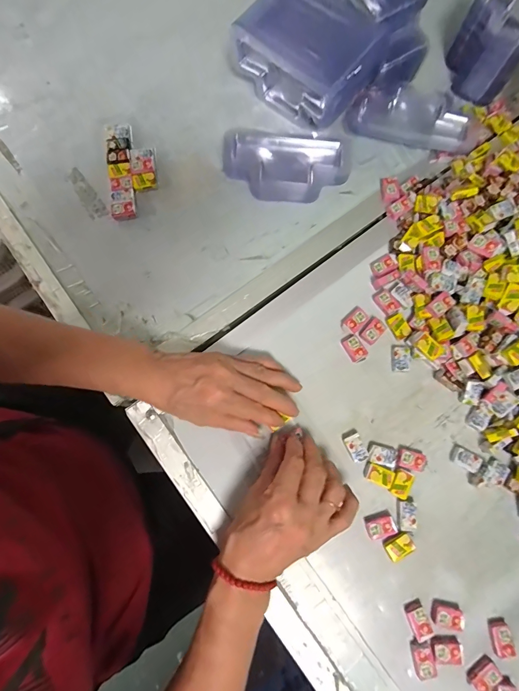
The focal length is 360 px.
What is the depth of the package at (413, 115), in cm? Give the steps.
Endpoints: (352, 103), (483, 134)
Physical size ≈ 15.5 cm
Apparent size = √((483 - 352)² + (134 - 103)²) = 135 px
Distance = focal length × physical size / apparent size = 360 × 15.5 / 135 = 41.3 cm
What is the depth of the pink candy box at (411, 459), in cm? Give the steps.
Endpoints: (396, 460), (427, 460)
Physical size ≈ 3.0 cm
Apparent size = 427 - 396 = 31 px
Distance = focal length × physical size / apparent size = 360 × 3.0 / 31 = 34.8 cm
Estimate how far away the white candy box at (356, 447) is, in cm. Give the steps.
Endpoints: (348, 432), (363, 463)
Physical size ≈ 3.4 cm
Apparent size = √((363 - 348)² + (463 - 432)²) = 34 px
Distance = focal length × physical size / apparent size = 360 × 3.4 / 34 = 36.0 cm
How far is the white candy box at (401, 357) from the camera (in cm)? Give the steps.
Endpoints: (401, 345), (401, 372)
Physical size ≈ 2.8 cm
Apparent size = 372 - 345 = 27 px
Distance = focal length × physical size / apparent size = 360 × 2.8 / 27 = 37.3 cm
